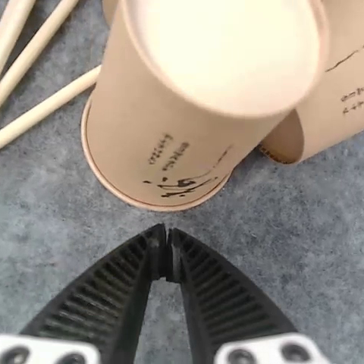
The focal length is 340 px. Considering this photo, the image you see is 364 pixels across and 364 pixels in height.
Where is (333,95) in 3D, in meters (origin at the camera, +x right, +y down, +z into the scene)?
(0.056, -0.032, 0.126)

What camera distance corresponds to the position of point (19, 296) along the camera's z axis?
13.5cm

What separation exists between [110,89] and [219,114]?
0.037 meters

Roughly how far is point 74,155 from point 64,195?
0.018 meters

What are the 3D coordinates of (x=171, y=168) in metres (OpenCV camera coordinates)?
(-0.003, -0.004, 0.113)

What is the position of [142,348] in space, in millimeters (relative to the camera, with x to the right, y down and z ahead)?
(-16, 68, 141)

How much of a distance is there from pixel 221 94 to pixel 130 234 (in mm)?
88

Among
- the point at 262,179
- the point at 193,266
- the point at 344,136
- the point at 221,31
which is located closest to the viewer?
the point at 221,31

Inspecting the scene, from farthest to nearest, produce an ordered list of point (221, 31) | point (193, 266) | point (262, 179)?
point (262, 179) → point (193, 266) → point (221, 31)

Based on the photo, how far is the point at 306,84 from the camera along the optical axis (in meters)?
0.087

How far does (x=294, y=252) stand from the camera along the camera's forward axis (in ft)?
0.546

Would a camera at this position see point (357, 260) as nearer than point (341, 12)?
No

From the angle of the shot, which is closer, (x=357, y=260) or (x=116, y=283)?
(x=116, y=283)

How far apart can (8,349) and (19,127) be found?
9.9 centimetres

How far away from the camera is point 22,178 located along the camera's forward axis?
14.4cm

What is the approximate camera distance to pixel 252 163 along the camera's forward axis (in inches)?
6.74

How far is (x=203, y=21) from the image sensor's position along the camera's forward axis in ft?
0.271

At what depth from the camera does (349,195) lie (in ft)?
0.593

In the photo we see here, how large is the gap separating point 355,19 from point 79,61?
0.119 meters

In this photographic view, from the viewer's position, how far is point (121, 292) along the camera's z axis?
9.4cm

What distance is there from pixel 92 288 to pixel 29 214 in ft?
0.203

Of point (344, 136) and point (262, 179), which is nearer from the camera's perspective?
point (344, 136)

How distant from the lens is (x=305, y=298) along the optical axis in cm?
16.3
